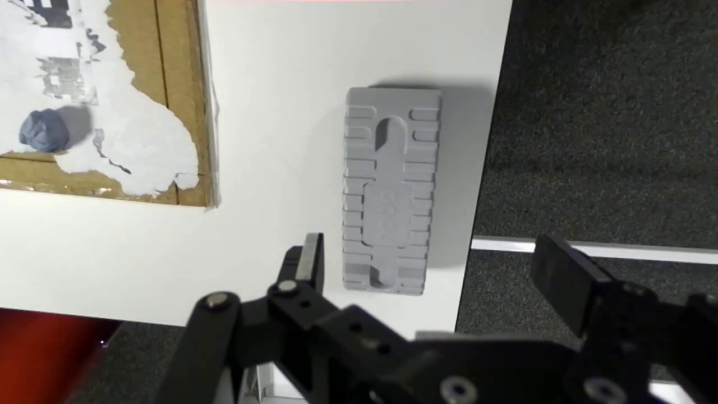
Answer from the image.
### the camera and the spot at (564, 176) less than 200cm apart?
Yes

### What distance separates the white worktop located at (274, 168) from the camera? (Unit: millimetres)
279

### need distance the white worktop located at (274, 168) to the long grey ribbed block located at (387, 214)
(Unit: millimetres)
101

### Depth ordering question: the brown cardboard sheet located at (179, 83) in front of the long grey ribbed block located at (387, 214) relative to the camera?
No

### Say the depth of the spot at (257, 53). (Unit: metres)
0.251

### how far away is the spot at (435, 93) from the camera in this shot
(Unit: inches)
8.6

